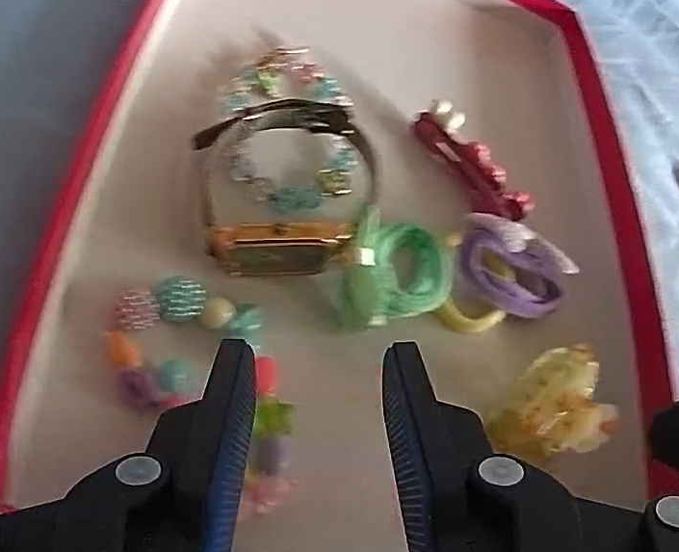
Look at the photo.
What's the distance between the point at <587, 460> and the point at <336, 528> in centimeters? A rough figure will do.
10 centimeters.

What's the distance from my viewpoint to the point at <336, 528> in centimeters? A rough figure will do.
16 centimeters.

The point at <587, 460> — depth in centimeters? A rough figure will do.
20 centimeters.

